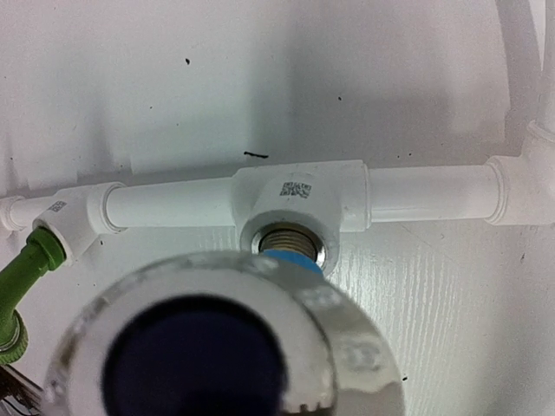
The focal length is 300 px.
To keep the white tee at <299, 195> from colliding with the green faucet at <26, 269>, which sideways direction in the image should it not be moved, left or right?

left

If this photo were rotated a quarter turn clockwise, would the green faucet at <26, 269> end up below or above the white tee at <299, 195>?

above

